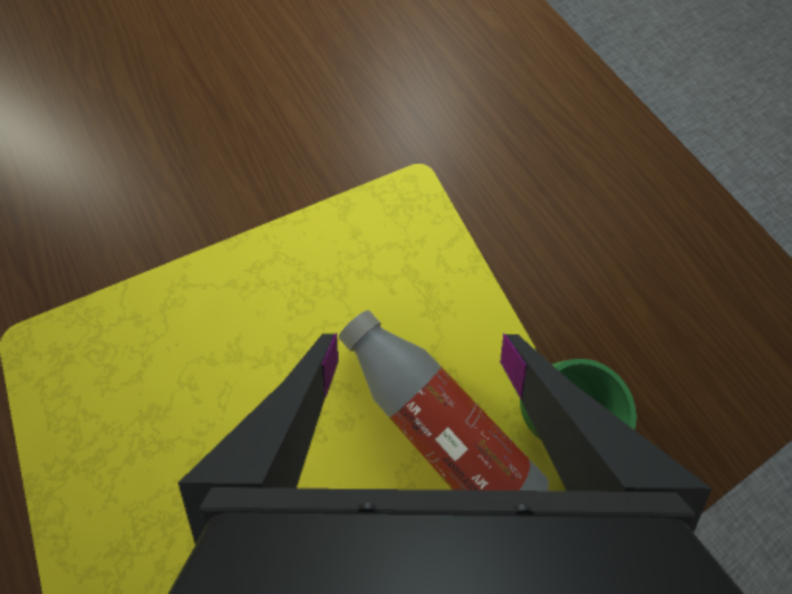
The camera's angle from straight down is 15 deg.
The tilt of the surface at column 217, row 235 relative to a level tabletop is 1 deg.
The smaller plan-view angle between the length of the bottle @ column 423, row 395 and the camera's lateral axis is 47 deg.
